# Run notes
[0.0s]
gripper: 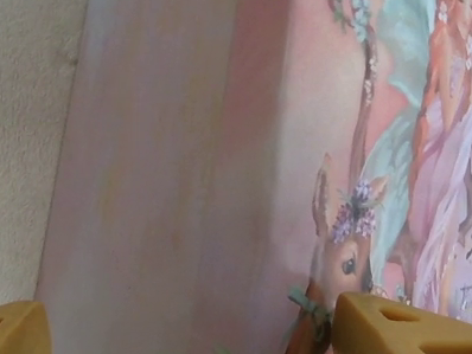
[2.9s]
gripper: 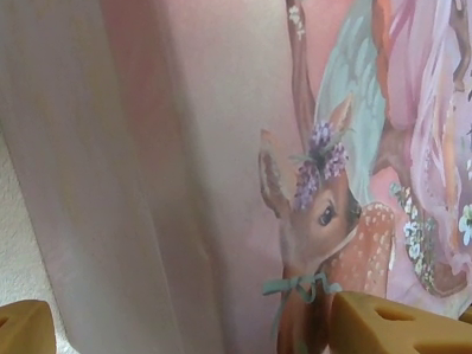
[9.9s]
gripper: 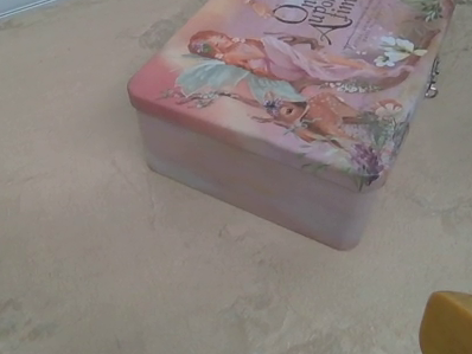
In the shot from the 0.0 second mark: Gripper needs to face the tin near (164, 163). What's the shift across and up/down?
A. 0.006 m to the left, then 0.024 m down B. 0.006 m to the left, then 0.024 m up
B
